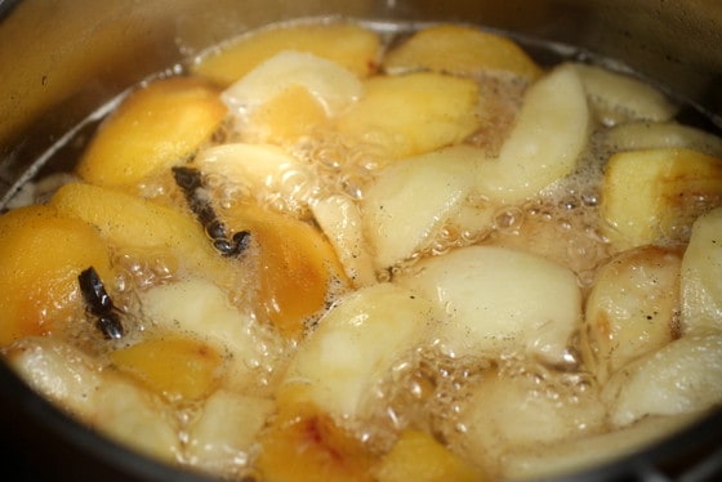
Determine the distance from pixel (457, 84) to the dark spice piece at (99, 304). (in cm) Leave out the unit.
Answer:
12.8
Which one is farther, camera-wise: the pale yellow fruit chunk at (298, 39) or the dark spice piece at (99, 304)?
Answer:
pale yellow fruit chunk
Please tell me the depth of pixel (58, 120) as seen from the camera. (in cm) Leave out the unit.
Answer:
39.1
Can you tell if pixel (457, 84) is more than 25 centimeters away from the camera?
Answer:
Yes
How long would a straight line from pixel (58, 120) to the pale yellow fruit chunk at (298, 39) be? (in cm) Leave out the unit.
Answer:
8.2
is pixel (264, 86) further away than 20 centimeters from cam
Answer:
Yes
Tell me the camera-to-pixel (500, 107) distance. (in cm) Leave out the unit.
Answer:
38.7
